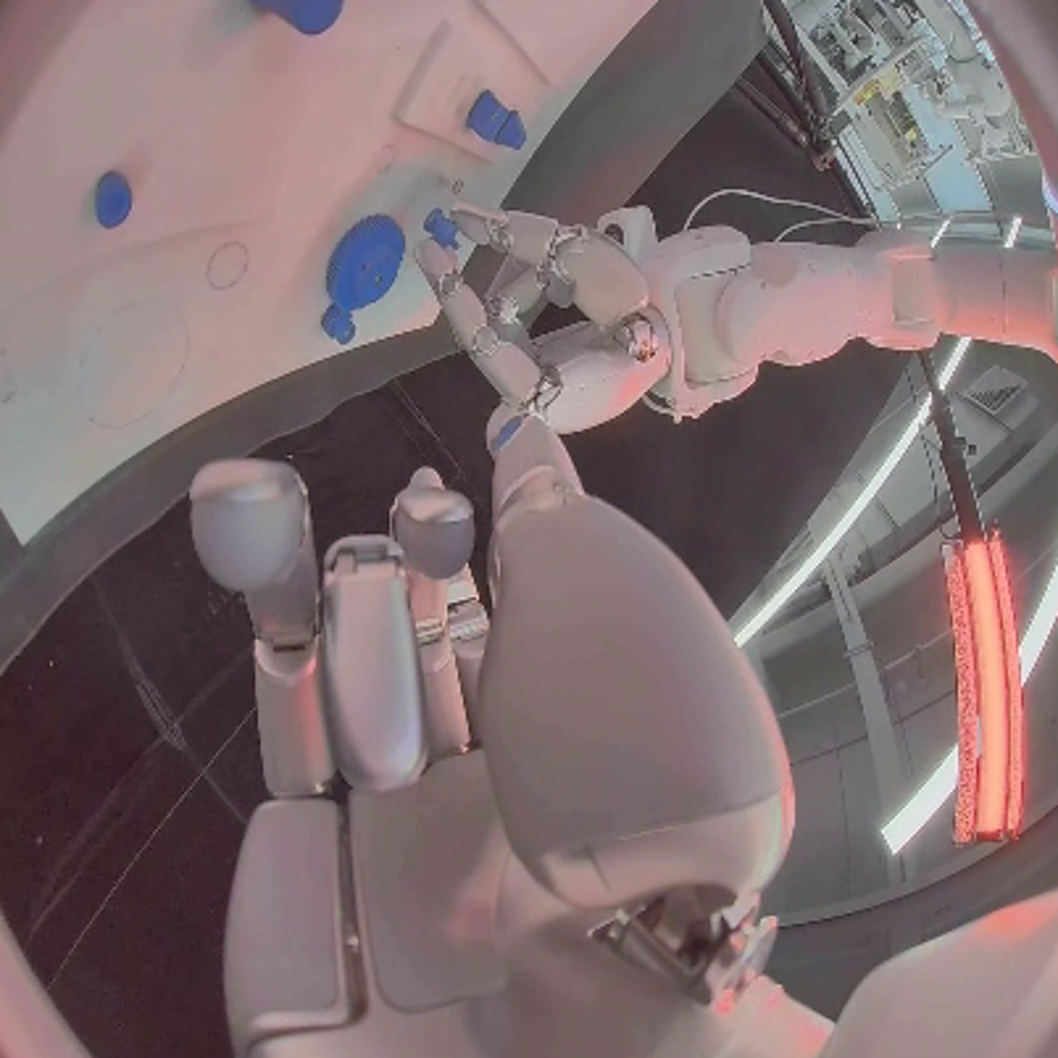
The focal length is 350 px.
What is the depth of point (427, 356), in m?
0.441
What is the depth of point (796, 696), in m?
2.060
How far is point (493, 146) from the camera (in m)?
0.212
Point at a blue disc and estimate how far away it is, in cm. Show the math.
Pixel: (364, 253)
Edge pixels: (342, 308), (388, 216)
Apparent span = √((388 - 342)² + (308 - 216)²) = 103 px
Physical span ≈ 5.9 cm
Depth = focal length × physical span / apparent span = 350 × 5.9 / 103 = 20.0 cm
